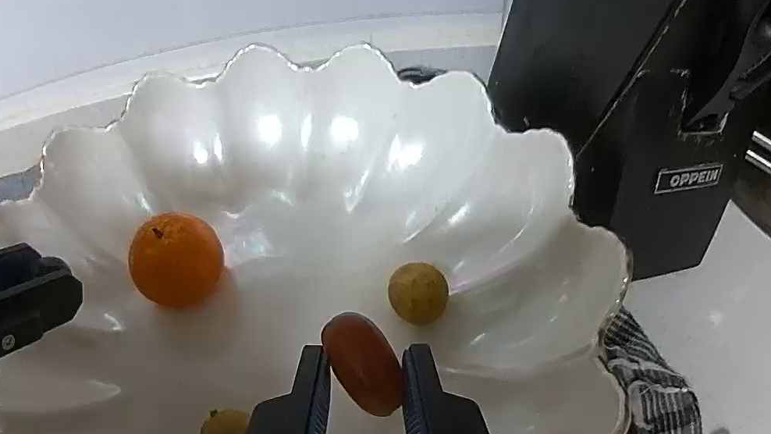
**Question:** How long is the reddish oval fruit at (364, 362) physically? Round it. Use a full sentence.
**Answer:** The longest visible dimension of the reddish oval fruit at (364, 362) is 1 in.

